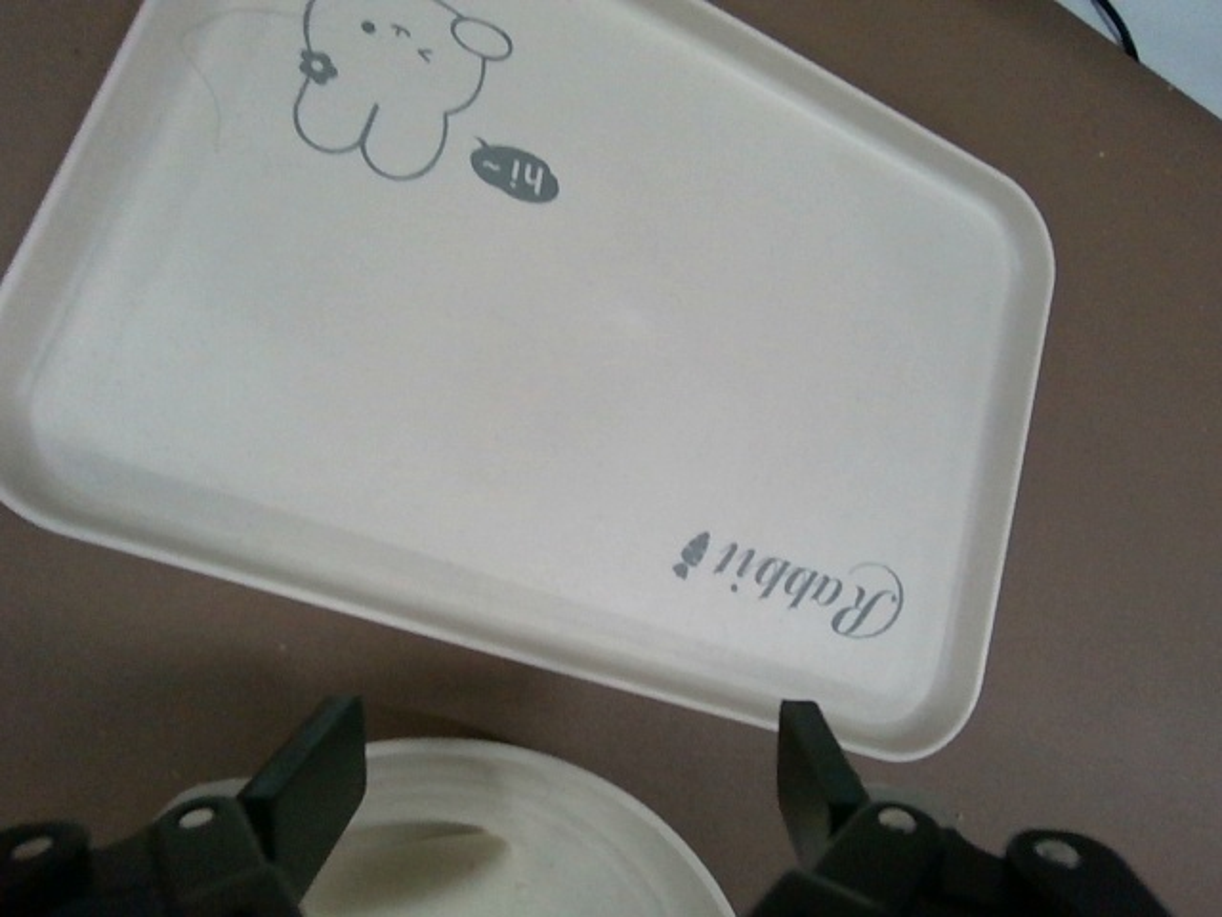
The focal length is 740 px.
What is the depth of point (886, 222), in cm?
27.3
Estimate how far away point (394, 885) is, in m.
0.19
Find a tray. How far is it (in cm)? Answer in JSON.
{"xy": [569, 339], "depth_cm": 22.7}
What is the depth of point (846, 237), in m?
0.27
